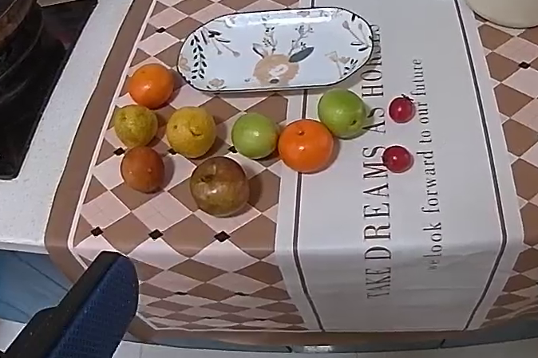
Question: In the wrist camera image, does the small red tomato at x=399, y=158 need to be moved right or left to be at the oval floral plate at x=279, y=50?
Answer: left

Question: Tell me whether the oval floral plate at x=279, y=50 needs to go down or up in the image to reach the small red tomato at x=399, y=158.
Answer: down

